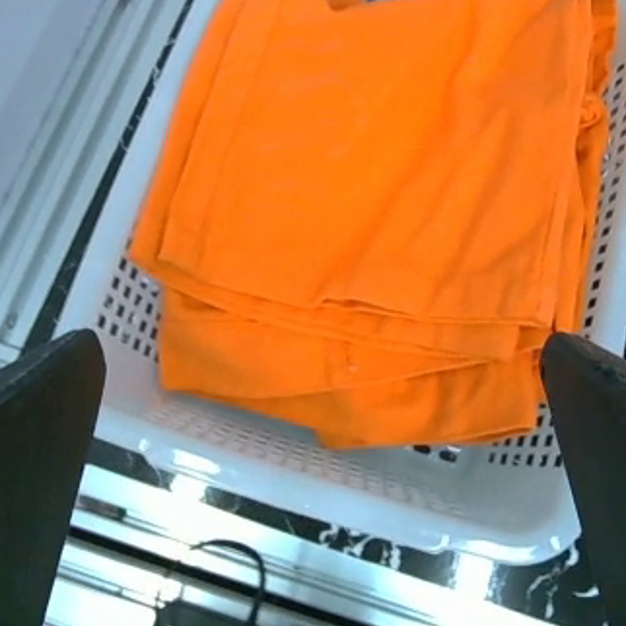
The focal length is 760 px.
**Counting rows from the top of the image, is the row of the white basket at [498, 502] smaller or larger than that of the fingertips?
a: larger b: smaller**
a: larger

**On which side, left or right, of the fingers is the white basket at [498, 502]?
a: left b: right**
b: right

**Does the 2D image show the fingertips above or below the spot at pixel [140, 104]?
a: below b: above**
a: below

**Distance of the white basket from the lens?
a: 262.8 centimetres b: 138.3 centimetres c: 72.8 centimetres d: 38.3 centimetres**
d: 38.3 centimetres

